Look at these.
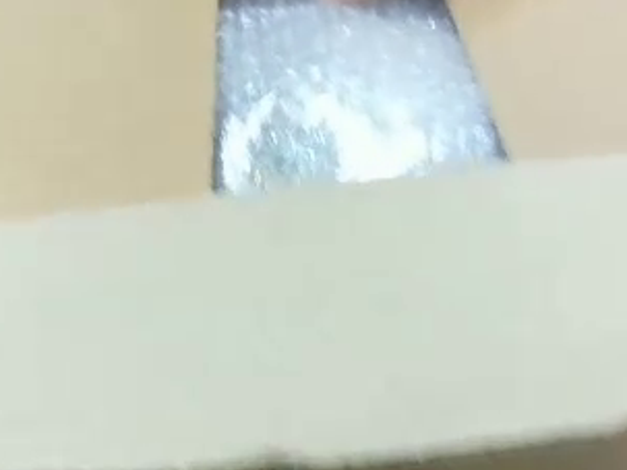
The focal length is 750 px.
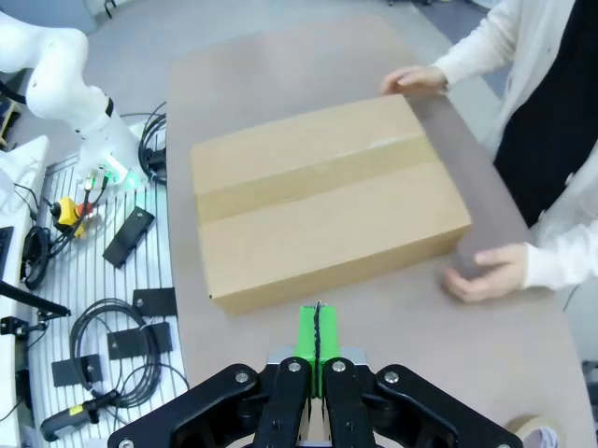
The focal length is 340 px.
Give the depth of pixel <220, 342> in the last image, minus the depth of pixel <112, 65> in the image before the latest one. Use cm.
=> 19.1 cm.
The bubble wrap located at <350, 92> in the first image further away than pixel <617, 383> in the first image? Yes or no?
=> Yes.
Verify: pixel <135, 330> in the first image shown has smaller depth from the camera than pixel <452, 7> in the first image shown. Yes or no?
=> Yes.
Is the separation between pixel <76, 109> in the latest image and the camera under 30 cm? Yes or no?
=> No.
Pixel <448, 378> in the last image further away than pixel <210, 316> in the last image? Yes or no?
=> No.
